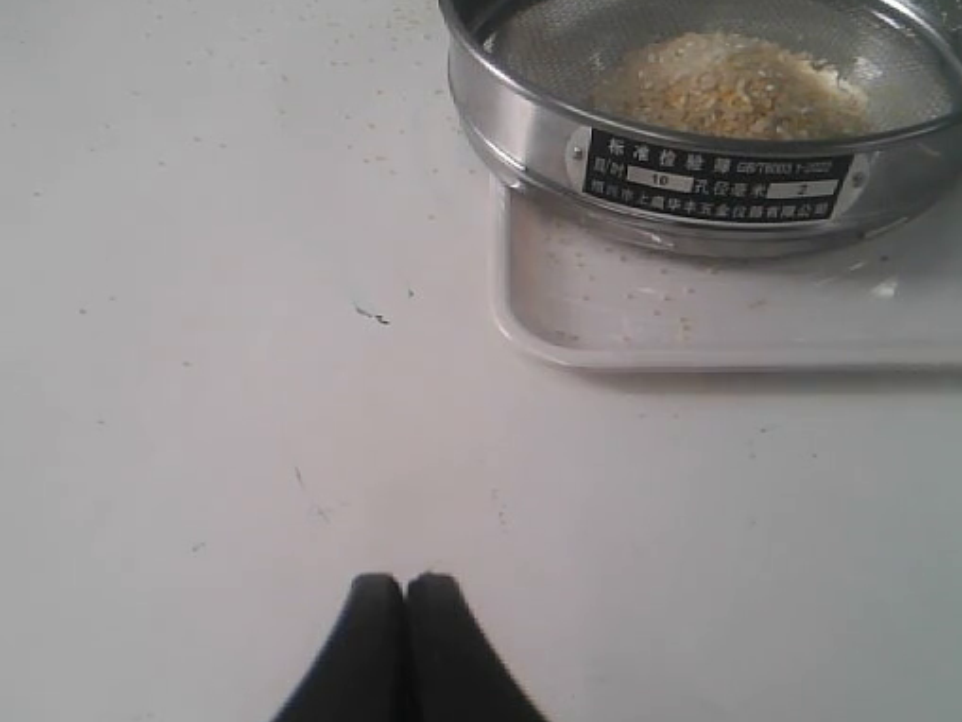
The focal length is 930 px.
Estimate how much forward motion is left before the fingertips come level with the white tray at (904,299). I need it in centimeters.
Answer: 19.0
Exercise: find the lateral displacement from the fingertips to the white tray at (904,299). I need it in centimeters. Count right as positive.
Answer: 16.2
